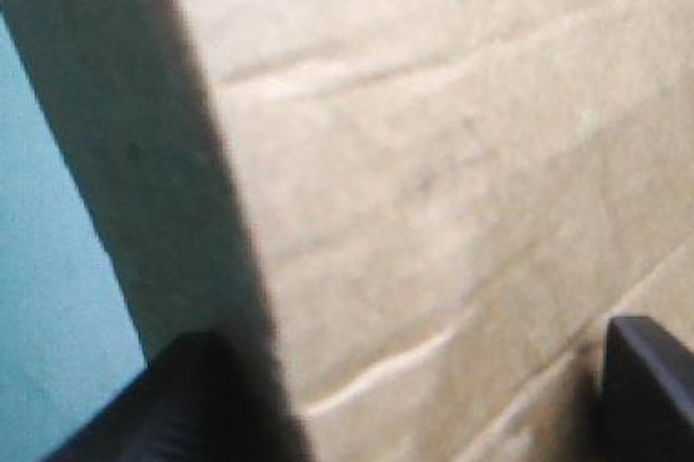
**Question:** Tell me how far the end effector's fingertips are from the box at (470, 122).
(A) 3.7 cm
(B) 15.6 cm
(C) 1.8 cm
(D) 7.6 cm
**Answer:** (A) 3.7 cm

